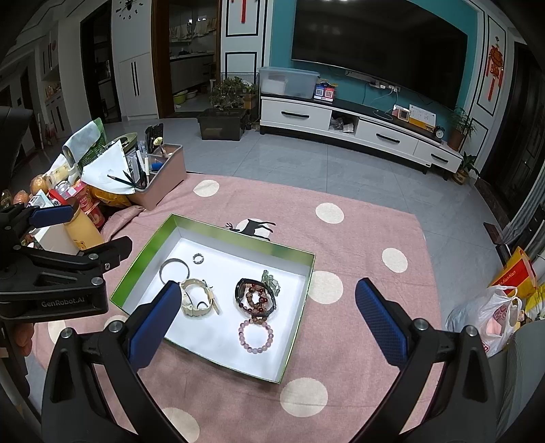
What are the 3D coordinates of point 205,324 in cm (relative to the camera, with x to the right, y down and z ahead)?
(-10.5, 16.9, 30.3)

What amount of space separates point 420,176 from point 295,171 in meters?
1.25

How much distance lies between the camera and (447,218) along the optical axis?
47.53 inches

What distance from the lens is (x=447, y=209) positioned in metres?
1.29

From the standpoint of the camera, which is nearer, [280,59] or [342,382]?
[342,382]

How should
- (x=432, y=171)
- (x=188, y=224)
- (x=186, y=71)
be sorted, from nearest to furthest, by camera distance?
(x=188, y=224) → (x=432, y=171) → (x=186, y=71)

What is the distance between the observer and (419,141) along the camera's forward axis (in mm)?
1414

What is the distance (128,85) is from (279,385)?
3230 millimetres

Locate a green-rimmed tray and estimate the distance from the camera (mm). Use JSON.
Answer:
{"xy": [218, 229], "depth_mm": 357}

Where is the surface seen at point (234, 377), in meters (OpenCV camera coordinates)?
(-0.052, 0.233, 0.247)

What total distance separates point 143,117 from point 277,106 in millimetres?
1934

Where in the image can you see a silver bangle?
[174,271]

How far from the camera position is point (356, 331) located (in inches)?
11.93

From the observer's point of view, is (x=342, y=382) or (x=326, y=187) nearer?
(x=342, y=382)

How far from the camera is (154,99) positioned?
2.02m

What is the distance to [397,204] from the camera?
1.27 meters

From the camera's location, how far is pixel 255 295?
1.136 ft

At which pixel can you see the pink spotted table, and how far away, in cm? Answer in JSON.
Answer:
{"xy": [358, 358], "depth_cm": 26.9}

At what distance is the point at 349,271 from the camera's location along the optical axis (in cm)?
38.9

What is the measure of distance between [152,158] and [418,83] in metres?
2.11
